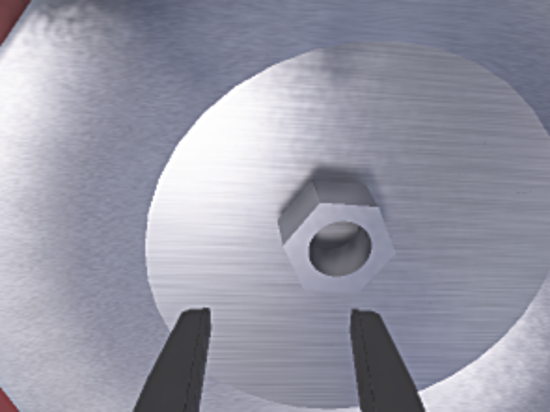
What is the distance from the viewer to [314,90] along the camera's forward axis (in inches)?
7.26

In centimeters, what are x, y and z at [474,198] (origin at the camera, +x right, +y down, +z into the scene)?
(6.9, -0.3, 20.8)

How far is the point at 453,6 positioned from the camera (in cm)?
17.3

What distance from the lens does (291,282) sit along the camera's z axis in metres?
0.216

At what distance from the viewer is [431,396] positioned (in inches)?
9.78

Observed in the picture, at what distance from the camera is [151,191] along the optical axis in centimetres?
19.4

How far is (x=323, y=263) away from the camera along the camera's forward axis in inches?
7.95

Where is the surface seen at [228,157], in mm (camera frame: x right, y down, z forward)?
(-15, -16, 192)

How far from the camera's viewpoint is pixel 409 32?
17.8 centimetres

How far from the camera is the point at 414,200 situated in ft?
0.676
